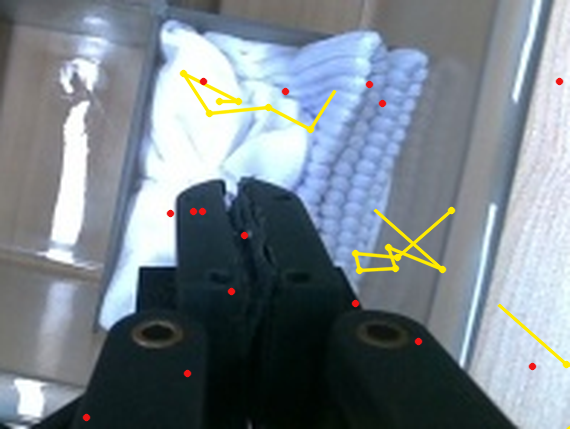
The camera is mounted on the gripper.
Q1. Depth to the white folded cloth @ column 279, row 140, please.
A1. around 13.8 cm

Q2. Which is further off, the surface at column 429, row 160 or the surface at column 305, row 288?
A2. the surface at column 429, row 160

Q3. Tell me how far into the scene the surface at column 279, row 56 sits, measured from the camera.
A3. around 14.2 cm

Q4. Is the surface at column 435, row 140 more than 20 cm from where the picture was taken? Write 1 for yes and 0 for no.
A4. 0

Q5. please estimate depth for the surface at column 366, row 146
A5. around 13.8 cm

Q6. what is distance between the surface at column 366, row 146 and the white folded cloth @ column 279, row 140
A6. around 1.8 cm

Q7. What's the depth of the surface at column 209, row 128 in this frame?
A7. around 14.0 cm

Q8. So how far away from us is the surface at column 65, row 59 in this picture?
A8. around 17.3 cm

